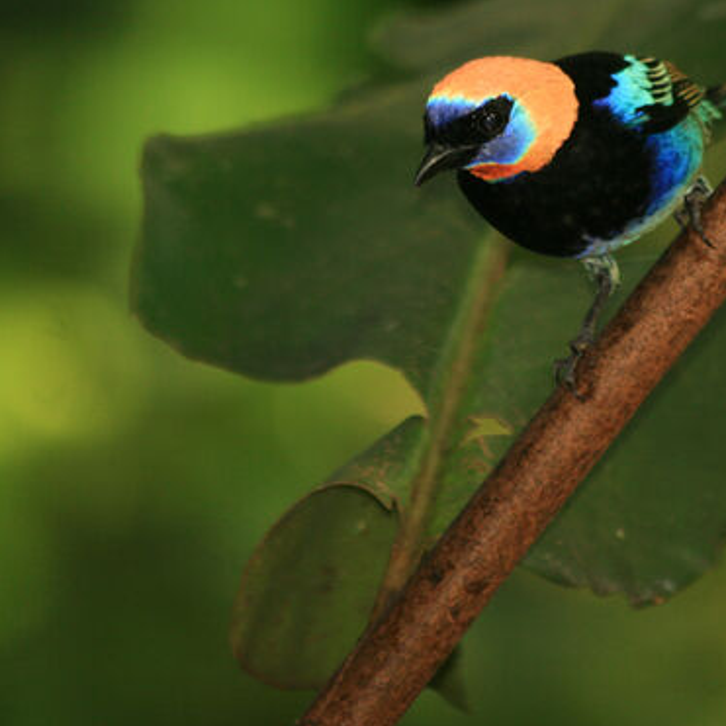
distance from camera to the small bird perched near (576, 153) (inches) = 18.3
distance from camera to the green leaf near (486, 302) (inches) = 20.4
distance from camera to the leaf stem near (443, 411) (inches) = 19.0
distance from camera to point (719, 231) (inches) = 15.6
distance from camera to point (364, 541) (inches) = 17.8
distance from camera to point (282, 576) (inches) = 17.5
